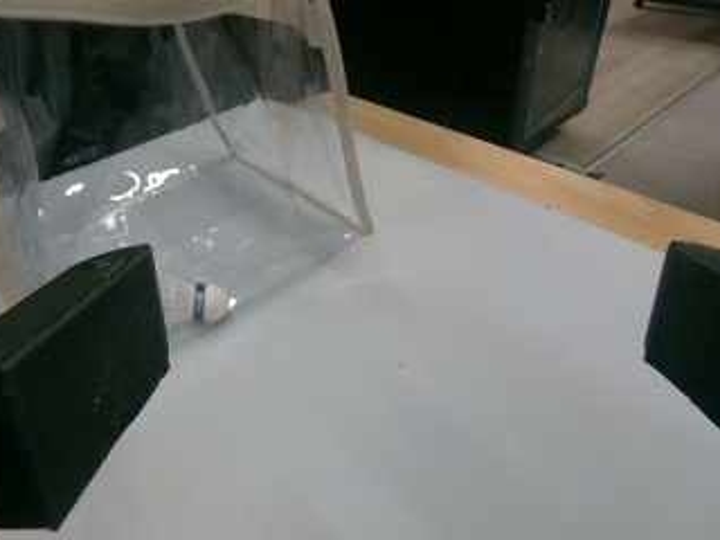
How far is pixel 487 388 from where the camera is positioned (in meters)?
0.280

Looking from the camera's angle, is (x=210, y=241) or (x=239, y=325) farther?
(x=210, y=241)

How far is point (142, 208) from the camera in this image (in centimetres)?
45.2

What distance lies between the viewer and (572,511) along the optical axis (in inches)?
8.88

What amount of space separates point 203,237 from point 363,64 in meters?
1.366

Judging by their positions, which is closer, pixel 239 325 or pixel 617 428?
pixel 617 428

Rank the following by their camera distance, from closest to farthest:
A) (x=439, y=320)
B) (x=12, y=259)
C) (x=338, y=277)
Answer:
(x=12, y=259) → (x=439, y=320) → (x=338, y=277)

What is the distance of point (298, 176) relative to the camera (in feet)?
1.505

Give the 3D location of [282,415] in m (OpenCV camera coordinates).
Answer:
(-0.044, 0.082, 0.277)

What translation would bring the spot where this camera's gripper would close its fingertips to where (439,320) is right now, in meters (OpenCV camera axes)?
(0.042, 0.027, 0.210)

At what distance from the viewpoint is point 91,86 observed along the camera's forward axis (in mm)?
424

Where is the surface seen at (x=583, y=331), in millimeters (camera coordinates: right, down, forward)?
(142, 39, 305)

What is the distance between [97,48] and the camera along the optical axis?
1.354ft

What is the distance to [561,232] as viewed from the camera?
380mm

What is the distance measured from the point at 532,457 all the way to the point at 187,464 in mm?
179

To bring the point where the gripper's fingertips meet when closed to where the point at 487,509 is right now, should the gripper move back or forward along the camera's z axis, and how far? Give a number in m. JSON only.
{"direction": "forward", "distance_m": 0.118}

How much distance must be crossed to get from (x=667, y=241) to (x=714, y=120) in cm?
208.4

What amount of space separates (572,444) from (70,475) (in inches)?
9.69

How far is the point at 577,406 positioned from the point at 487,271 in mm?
119

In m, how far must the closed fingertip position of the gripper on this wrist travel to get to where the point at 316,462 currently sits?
0.174

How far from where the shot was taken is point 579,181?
47.2 cm

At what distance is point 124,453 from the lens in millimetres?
267

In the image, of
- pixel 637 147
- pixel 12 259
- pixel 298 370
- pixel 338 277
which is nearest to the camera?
pixel 12 259

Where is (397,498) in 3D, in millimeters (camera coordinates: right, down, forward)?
(18, 111, 237)

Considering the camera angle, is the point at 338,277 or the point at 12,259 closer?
the point at 12,259

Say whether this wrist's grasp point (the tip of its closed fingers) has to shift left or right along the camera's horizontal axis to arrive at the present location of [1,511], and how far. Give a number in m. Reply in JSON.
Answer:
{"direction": "left", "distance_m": 0.055}

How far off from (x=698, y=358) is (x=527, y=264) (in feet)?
0.938
